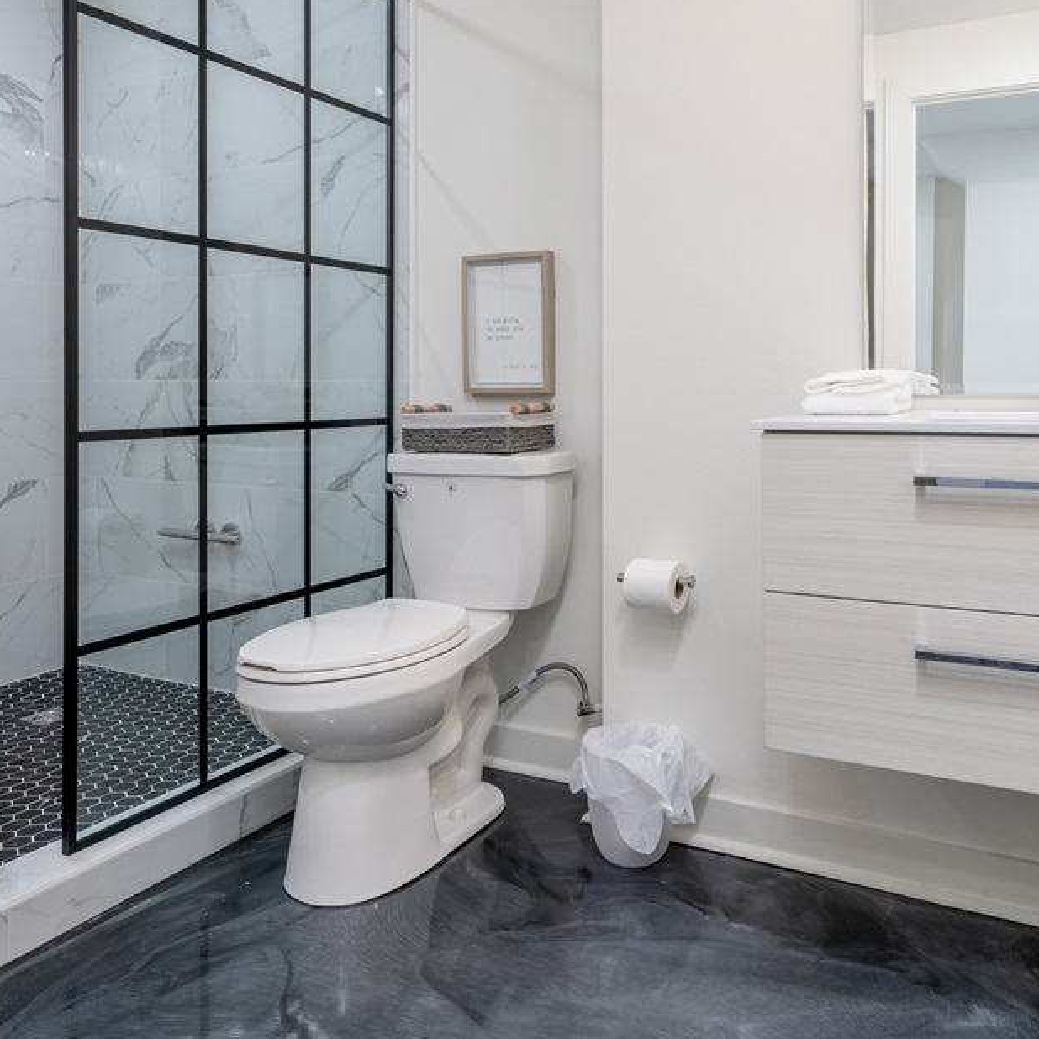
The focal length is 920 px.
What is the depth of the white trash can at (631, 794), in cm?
183.4
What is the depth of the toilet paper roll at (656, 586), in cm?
189.6
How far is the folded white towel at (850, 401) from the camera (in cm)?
159.1
